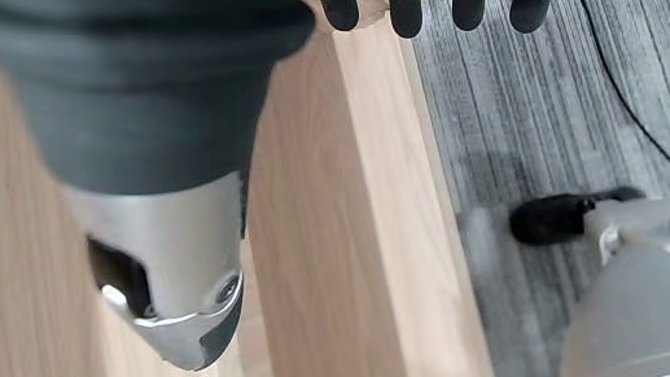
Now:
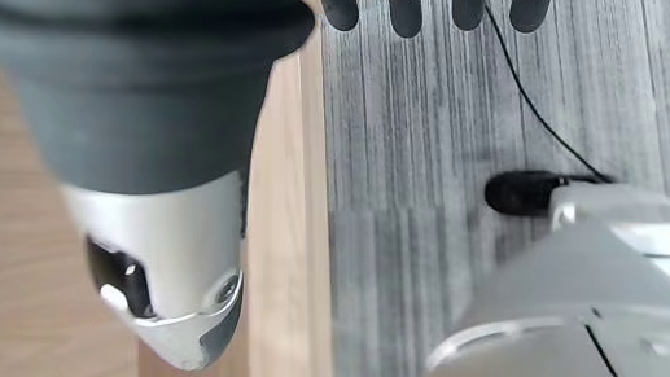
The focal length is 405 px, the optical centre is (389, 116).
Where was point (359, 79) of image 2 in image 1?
[461, 67]
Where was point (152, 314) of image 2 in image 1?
on the gripper
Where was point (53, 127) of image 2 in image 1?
on the gripper
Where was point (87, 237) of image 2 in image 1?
on the gripper
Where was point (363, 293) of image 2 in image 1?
[513, 294]
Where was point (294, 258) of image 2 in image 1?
[438, 267]
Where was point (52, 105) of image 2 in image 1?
on the gripper
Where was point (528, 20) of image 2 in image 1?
on the gripper
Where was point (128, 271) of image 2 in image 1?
on the gripper
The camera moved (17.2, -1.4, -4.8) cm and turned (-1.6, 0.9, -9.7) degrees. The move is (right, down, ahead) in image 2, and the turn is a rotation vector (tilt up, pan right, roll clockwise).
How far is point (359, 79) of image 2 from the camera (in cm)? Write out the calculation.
In image 1: (461, 67)
Lens distortion: small
With the camera's turn undone = (461, 67) rotated by (1.6, -0.9, 9.7) degrees = (463, 68)
Disparity in x = 463 - 359 = 104 px
Pixels from centre = 463 - 389 = 74 px
Depth = (focal length × move right - pixels from centre × move ahead) / disparity = (405 × 17.2 - 74 × (-4.8)) / 104 = (6966 - (-355.2)) / 104 = 7321.2 / 104 = 70.4 cm
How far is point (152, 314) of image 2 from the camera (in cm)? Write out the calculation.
In image 1: it moves with the camera, so can't triangulate
Estimated depth ≈ 7.4 cm
